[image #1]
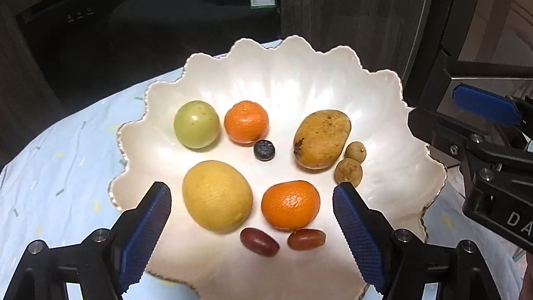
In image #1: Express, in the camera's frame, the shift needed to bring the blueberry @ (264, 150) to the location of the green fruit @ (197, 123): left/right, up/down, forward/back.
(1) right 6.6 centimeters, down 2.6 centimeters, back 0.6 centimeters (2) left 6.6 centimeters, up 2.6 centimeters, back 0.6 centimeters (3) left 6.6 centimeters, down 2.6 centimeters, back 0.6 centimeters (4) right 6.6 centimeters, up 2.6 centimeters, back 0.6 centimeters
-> (2)
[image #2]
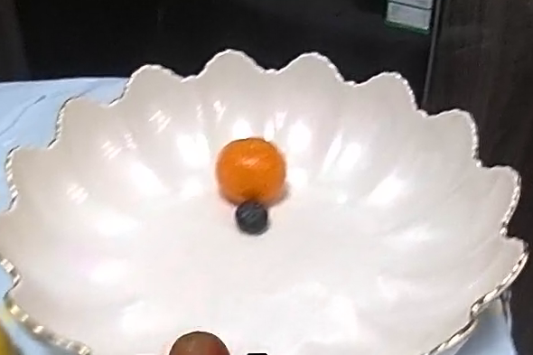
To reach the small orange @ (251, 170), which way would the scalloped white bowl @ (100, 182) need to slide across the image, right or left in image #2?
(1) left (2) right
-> (2)
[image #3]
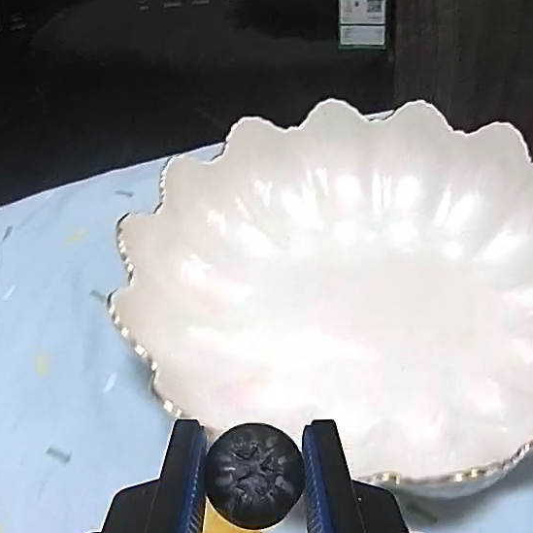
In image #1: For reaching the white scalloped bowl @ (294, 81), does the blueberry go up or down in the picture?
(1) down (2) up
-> (2)
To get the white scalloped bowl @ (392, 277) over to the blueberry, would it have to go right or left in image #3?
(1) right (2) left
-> (2)
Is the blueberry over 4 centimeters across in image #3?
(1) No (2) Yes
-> (1)
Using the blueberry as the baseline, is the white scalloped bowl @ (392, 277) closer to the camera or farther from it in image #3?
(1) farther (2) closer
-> (1)
